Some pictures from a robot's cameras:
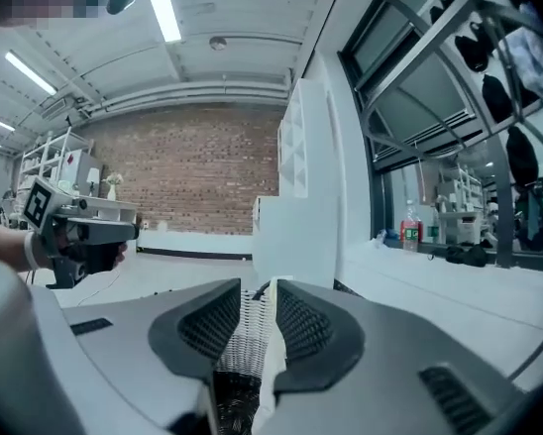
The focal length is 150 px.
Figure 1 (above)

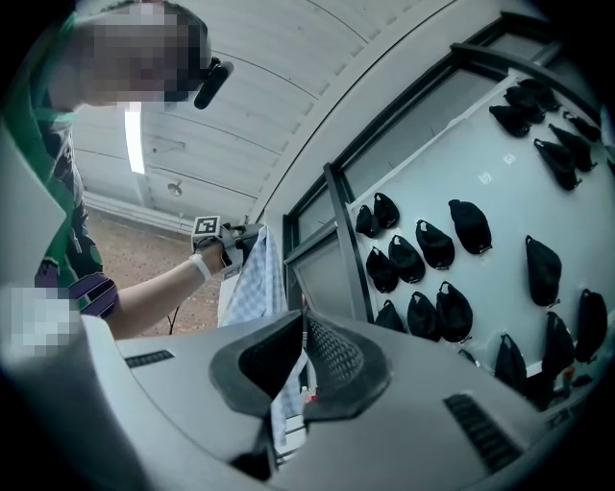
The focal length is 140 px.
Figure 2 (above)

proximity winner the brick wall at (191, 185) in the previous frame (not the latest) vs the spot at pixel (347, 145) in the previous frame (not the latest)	the spot at pixel (347, 145) in the previous frame (not the latest)
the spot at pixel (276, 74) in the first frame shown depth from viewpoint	1.83 m
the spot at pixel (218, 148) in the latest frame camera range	1.36 m
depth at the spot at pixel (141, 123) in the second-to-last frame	1.77 m
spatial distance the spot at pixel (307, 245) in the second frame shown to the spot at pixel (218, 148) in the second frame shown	1.52 m
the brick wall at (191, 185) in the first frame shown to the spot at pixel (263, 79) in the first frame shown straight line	2.12 m
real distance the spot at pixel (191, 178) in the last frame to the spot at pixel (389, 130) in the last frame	2.39 m
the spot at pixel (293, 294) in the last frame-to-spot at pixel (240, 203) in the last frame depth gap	0.68 m
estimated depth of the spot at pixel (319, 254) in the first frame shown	1.09 m
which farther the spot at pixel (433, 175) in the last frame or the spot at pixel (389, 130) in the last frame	the spot at pixel (389, 130) in the last frame
